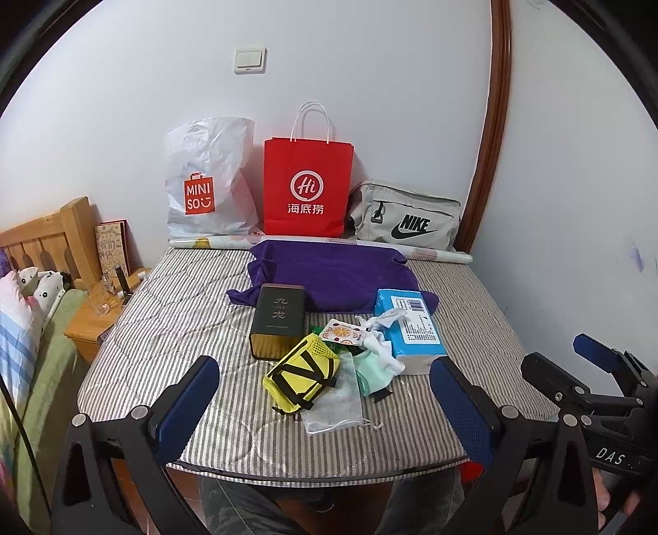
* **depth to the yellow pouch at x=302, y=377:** 309 mm
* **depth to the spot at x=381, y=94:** 576 mm
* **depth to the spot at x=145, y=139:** 551 mm
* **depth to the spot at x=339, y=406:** 303 mm
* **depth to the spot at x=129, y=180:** 615 mm
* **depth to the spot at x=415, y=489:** 342 mm
